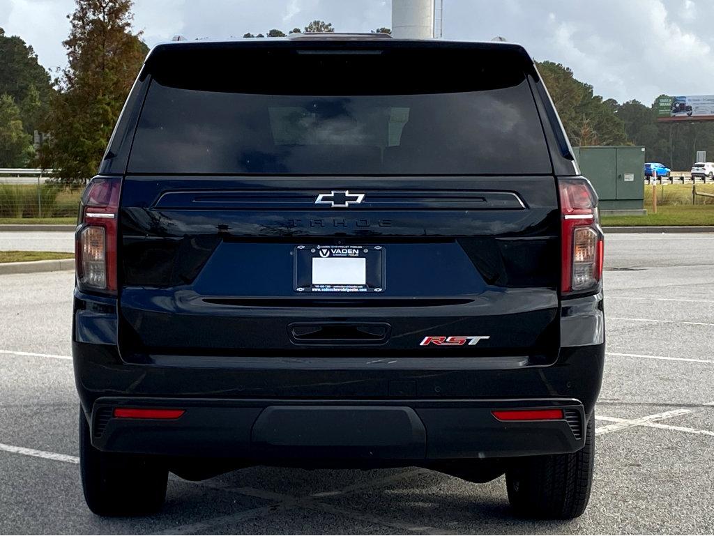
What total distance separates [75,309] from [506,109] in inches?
70.8

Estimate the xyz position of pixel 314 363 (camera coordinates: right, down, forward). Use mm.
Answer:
(-150, 339, 3844)

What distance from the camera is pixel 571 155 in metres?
4.07

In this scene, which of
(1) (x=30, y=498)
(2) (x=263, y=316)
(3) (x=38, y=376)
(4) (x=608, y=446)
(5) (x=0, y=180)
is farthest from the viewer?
(5) (x=0, y=180)

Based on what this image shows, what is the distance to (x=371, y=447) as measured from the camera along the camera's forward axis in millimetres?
3852

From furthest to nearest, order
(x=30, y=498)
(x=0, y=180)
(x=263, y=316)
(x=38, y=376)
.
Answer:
1. (x=0, y=180)
2. (x=38, y=376)
3. (x=30, y=498)
4. (x=263, y=316)

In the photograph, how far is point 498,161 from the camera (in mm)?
3992

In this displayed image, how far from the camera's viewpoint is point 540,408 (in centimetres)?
390

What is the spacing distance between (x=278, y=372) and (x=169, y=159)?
89 cm

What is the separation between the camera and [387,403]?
3.85 meters

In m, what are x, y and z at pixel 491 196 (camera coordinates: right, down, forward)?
(0.49, -0.26, 3.94)

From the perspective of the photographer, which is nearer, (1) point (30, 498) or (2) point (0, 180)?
(1) point (30, 498)

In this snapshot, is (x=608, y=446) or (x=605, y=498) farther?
(x=608, y=446)

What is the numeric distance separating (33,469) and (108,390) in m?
1.78

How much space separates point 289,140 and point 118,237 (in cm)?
73

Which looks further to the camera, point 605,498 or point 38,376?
point 38,376

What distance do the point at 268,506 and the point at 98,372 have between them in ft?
4.13

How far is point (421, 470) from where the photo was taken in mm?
5559

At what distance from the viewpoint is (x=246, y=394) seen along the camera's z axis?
152 inches

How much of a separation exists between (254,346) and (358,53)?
1193 millimetres

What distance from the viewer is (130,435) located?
395 centimetres

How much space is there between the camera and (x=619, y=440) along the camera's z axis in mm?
6152

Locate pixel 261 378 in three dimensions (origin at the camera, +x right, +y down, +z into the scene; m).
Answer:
(-0.34, 0.39, 3.85)
